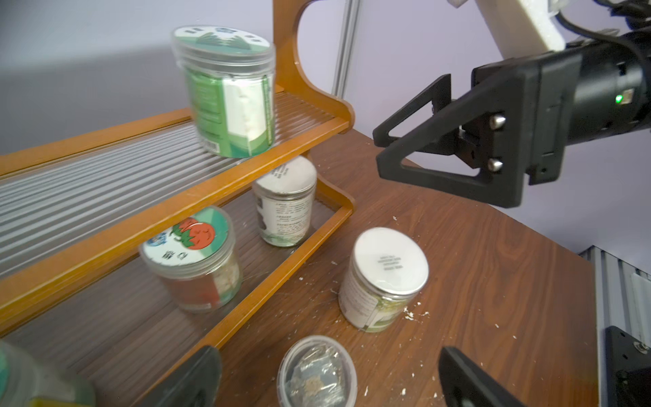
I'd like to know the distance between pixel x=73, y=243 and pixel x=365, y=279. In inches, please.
9.0in
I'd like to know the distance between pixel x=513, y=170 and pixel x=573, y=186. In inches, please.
20.4in
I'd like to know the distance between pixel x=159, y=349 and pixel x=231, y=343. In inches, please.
2.9in
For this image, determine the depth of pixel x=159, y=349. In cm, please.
24.6cm
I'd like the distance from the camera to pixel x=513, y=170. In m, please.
0.122m
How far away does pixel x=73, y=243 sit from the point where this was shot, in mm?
151mm
